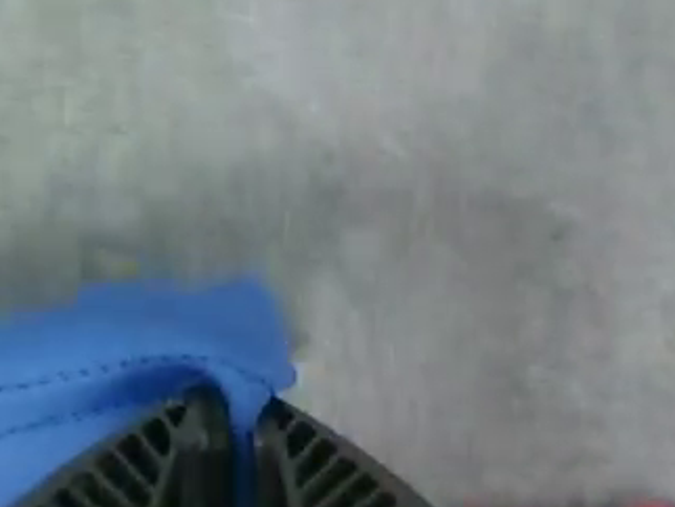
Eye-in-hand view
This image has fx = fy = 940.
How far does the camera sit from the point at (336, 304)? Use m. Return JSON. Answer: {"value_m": 0.297}
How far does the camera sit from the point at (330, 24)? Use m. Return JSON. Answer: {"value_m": 0.315}
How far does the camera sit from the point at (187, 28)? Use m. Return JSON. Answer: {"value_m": 0.303}
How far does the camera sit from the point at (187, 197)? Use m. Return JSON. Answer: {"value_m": 0.292}
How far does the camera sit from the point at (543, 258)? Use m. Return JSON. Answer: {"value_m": 0.317}
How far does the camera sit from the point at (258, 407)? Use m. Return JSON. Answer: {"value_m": 0.135}
